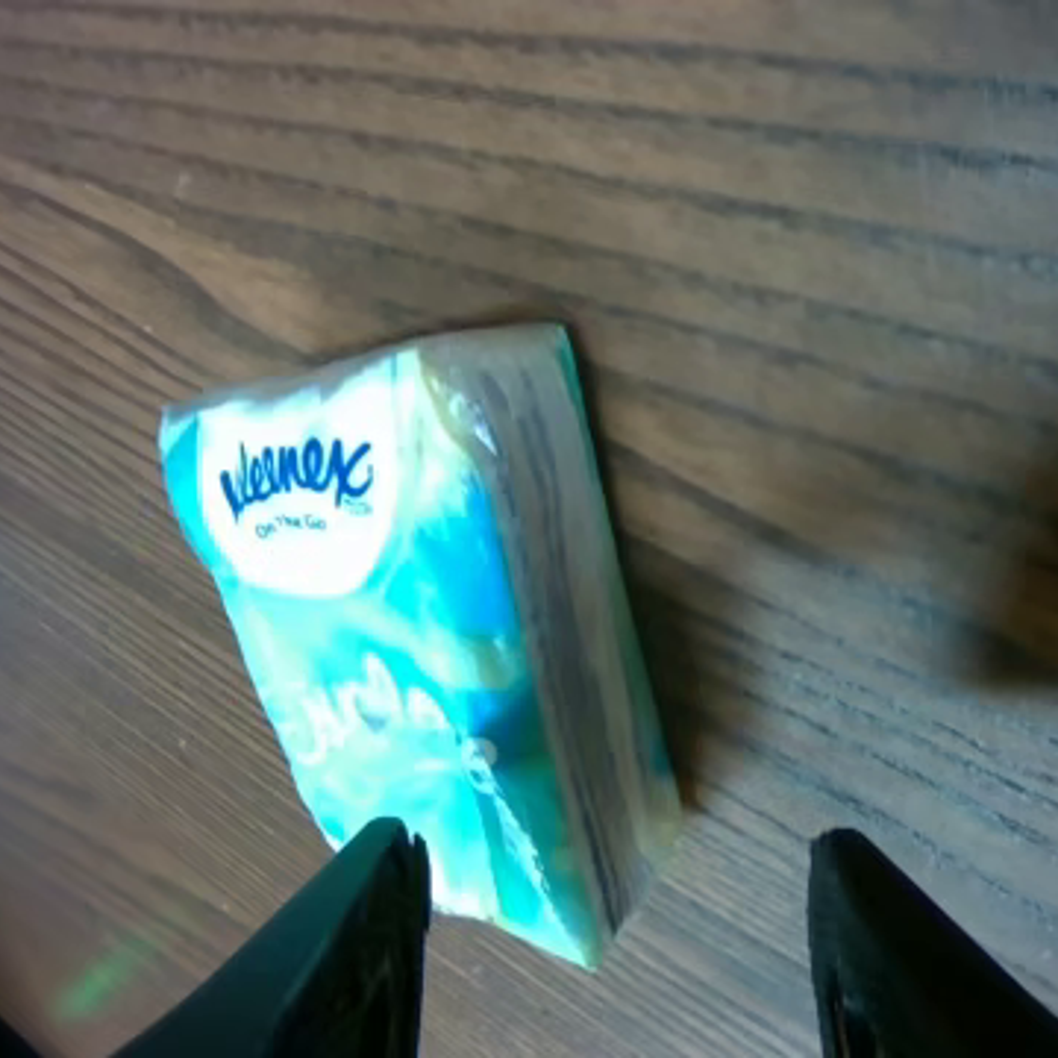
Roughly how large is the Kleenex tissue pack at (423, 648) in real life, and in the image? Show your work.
Actual size ≈ 6.8 cm
Endpoints: (355, 361), (488, 918)
Size in pixels = √((488 - 355)² + (918 - 361)²) = 573 px
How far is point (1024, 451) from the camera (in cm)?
9.3
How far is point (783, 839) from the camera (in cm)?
12.8
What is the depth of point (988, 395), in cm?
9.2
